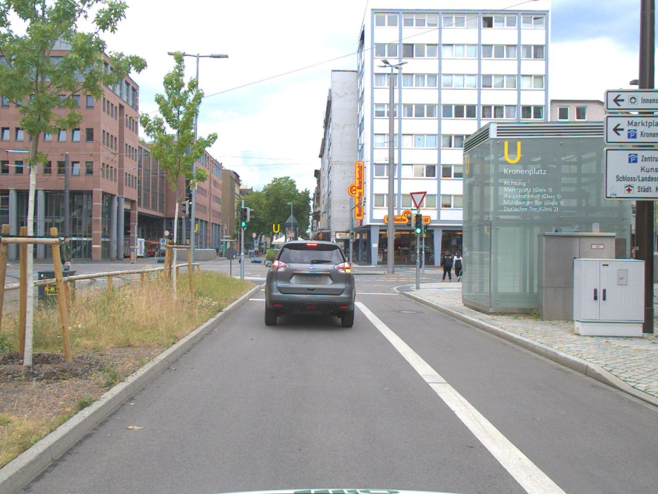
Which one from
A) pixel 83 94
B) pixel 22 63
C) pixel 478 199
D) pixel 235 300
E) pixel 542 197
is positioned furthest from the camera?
pixel 235 300

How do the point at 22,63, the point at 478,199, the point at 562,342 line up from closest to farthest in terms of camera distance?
the point at 22,63, the point at 562,342, the point at 478,199

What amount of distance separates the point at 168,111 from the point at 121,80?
7.89 m

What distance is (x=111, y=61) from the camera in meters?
8.17

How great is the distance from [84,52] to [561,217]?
12.0 m

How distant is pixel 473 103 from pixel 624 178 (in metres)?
54.7

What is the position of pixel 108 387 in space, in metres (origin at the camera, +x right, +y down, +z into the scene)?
(-2.26, 1.37, 6.77)

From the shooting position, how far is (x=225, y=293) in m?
19.4

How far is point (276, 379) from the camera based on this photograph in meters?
8.01

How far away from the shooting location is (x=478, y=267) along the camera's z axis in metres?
17.2

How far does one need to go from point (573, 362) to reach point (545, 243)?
19.2 feet

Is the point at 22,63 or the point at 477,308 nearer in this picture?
the point at 22,63

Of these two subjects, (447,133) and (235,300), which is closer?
(235,300)

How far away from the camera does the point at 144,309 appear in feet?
36.7

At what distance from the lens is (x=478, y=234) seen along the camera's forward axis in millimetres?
17149

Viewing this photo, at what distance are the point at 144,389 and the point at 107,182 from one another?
65146 millimetres

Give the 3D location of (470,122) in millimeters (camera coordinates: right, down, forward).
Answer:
(13858, -11666, 65423)

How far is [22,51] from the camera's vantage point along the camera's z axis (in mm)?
6753

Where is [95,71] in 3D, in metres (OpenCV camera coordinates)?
(-2.71, -1.95, 7.64)

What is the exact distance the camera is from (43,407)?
565cm

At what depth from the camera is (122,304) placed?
1130 centimetres

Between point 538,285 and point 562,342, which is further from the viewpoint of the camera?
point 538,285

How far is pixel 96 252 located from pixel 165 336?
59102mm
